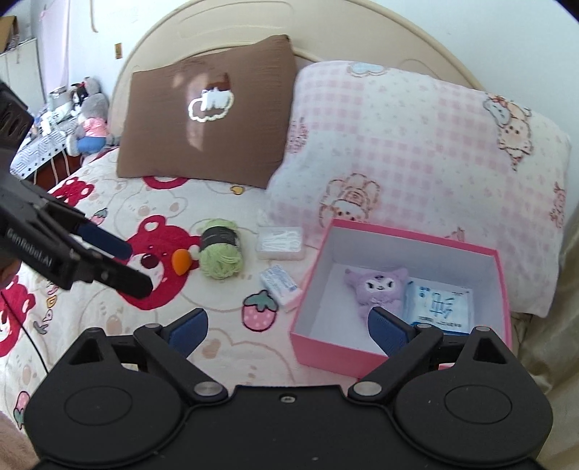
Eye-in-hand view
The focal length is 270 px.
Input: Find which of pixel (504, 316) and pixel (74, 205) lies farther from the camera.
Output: That would be pixel (74, 205).
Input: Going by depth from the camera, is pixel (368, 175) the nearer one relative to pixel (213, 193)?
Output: Yes.
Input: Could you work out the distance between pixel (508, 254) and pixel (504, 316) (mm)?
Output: That's roughly 157 mm.
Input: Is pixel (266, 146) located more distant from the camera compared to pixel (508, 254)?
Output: Yes.
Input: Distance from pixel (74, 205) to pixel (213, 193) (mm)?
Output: About 528 mm apart.
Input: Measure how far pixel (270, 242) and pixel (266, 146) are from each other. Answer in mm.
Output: About 229 mm apart.
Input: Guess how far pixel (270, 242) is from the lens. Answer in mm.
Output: The depth is 507 mm.
